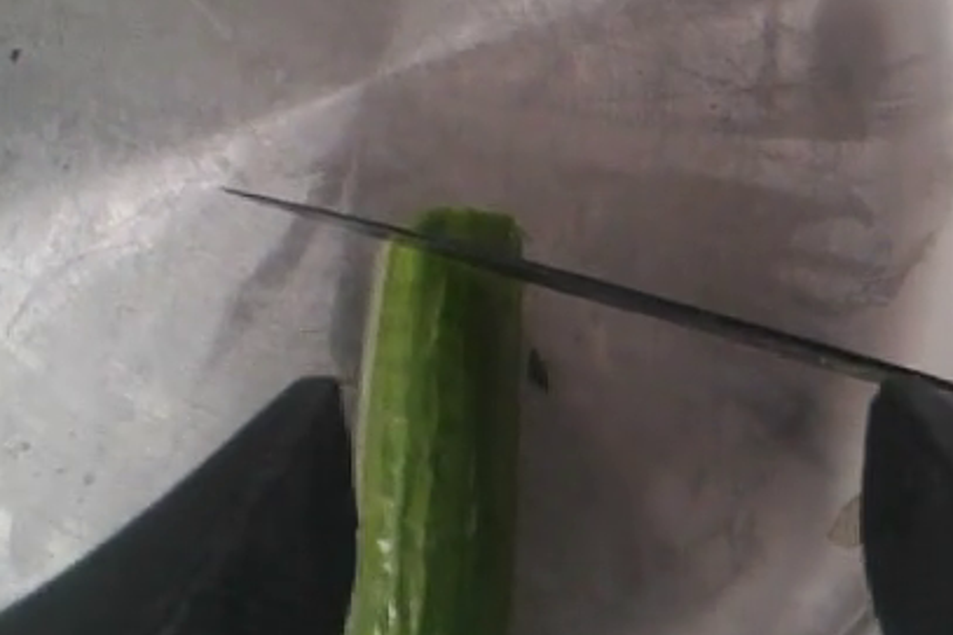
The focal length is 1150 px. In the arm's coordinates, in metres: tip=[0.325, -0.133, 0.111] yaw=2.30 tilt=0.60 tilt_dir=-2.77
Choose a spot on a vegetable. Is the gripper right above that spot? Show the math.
Vegetable: pixel (432, 514)
Spot straight below the gripper: (511, 436)
Offset right in the picture ≈ -0.013 m
Offset up in the picture ≈ -0.010 m
Picture right, in the arm's axes = (cos(yaw), sin(yaw)) = (cos(2.30), sin(2.30)) = (-0.666, 0.746)
Picture up, in the arm's axes = (-sin(yaw), cos(yaw)) = (-0.746, -0.666)
Move = offset right × picture right + offset up × picture up = -0.013 × (-0.666, 0.746) + (-0.010) × (-0.746, -0.666) = (0.016, -0.003) m
Target = tip + move = (0.325, -0.133) + (0.016, -0.003) = (0.341, -0.136) m
Distance to move = √(0.016² + (-0.003)²) = 0.016 m
Lined up (within 0.02 m)? 0.016 < 0.02, so yes
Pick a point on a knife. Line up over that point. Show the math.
Knife: pixel (670, 312)
Spot straight below the gripper: (511, 436)
Offset right in the picture ≈ 0.032 m
Offset up in the picture ≈ 0.021 m
Picture right, in the arm's axes = (cos(yaw), sin(yaw)) = (cos(2.30), sin(2.30)) = (-0.666, 0.746)
Picture up, in the arm's axes = (-sin(yaw), cos(yaw)) = (-0.746, -0.666)
Move = offset right × picture right + offset up × picture up = 0.032 × (-0.666, 0.746) + 0.021 × (-0.746, -0.666) = (-0.037, 0.010) m
Target = tip + move = (0.325, -0.133) + (-0.037, 0.010) = (0.288, -0.123) m
Distance to move = √((-0.037)² + 0.010²) = 0.038 m
Lined up before moving (within 0.02 m)? 0.038 ≥ 0.02, so no
